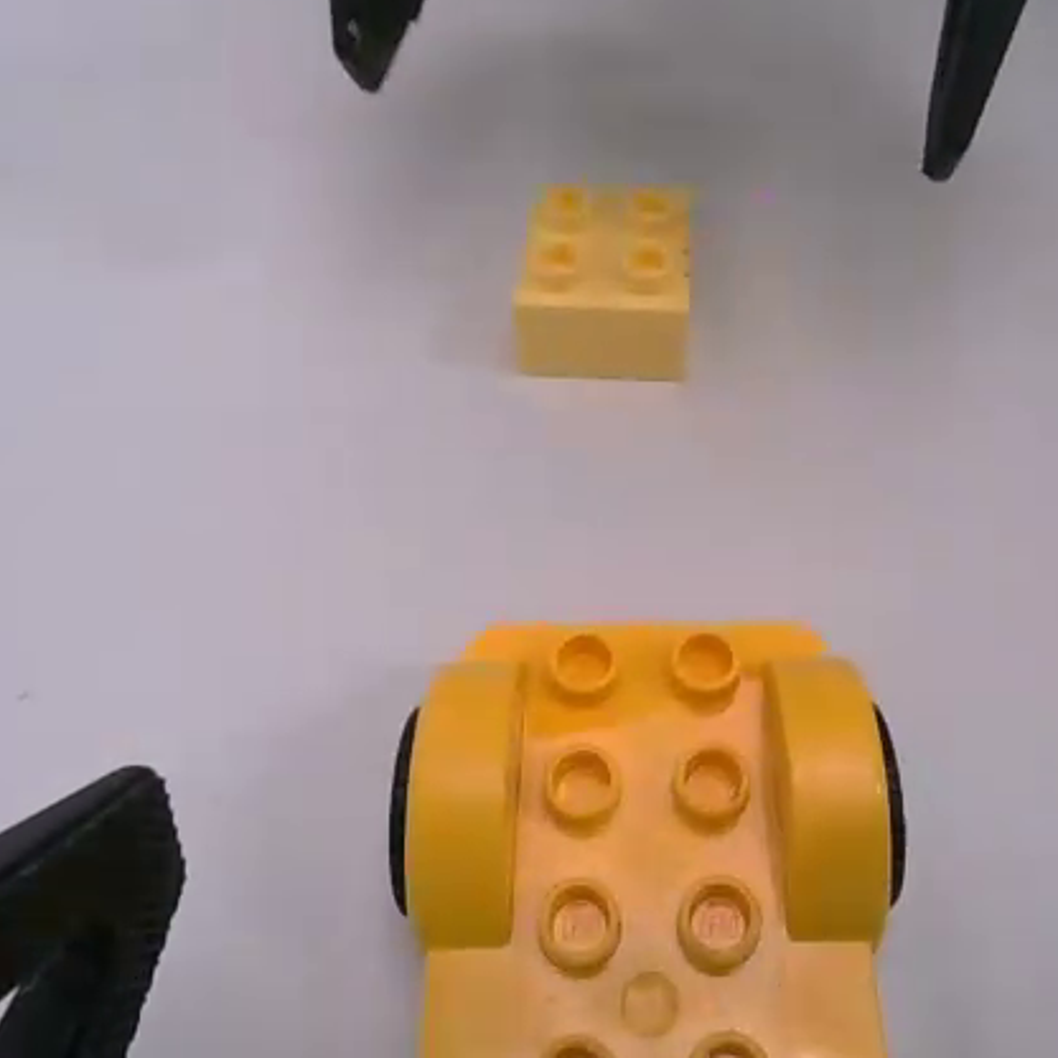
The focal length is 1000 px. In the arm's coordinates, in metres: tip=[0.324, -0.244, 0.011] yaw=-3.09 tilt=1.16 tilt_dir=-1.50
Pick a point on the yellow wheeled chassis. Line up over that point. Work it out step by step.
Yellow wheeled chassis: at (654, 932)
Where the gripper would land: (667, 900)
Gap right in the picture ≈ -0.001 m
Gap up in the picture ≈ -0.003 m
Picture right, in the arm's axes = (cos(yaw), sin(yaw)) = (cos(-3.09), sin(-3.09)) = (-0.999, -0.052)
Picture up, in the arm's axes = (-sin(yaw), cos(yaw)) = (0.052, -0.999)
Move = gap right × picture right + gap up × picture up = -0.001 × (-0.999, -0.052) + (-0.003) × (0.052, -0.999) = (0.001, 0.003) m
Target = tip + move = (0.324, -0.244) + (0.001, 0.003) = (0.325, -0.241) m
Length of the move = √(0.001² + 0.003²) = 0.003 m
Lined up before moving (within 0.02 m)? 0.003 < 0.02, so yes
